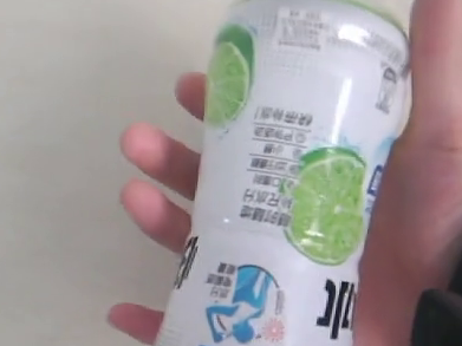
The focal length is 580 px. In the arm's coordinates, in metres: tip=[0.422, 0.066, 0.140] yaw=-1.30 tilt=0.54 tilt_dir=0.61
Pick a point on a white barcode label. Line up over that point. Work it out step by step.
White barcode label: pixel (301, 28)
Where the gripper would land: (206, 313)
Gap right in the image ≈ 0.023 m
Gap up in the image ≈ 0.071 m
Image right, in the arm's axes = (cos(yaw), sin(yaw)) = (cos(-1.30), sin(-1.30)) = (0.267, -0.964)
Image up, in the arm's axes = (-sin(yaw), cos(yaw)) = (0.964, 0.267)
Move = gap right * image right + gap up * image up = 0.023 * (0.267, -0.964) + 0.071 * (0.964, 0.267) = (0.075, -0.003) m
New position = tip + move = (0.422, 0.066) + (0.075, -0.003) = (0.497, 0.063) m
Distance to move = sqrt(0.075^2 + (-0.003)^2) = 0.075 m
Lined up before the move (within 0.02 m)? 0.075 >= 0.02, so no
